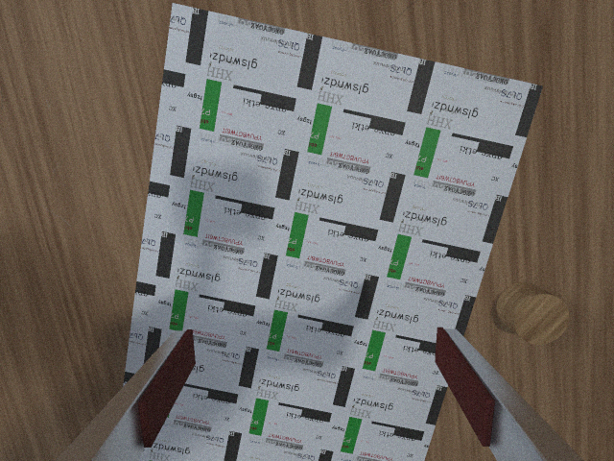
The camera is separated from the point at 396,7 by 203 mm.
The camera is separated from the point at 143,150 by 220 mm.
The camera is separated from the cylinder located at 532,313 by 212 mm.
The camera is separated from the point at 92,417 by 254 mm.
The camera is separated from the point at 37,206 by 227 mm.
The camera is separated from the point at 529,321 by 213 mm.
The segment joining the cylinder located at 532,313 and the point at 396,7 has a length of 186 mm.
